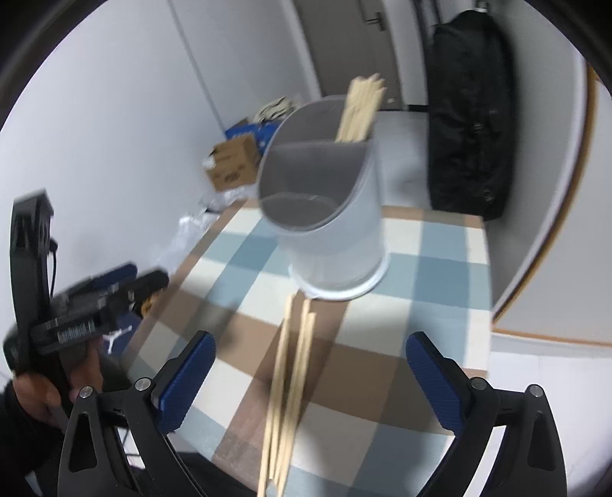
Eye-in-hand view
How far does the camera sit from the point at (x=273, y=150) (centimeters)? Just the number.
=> 20.7
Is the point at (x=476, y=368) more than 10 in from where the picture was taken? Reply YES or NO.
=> NO
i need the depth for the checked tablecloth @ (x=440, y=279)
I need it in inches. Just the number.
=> 8.9
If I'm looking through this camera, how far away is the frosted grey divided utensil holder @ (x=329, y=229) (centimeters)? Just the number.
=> 16.9
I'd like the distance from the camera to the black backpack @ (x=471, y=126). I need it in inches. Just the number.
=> 9.9
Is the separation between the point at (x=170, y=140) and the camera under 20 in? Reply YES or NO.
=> NO
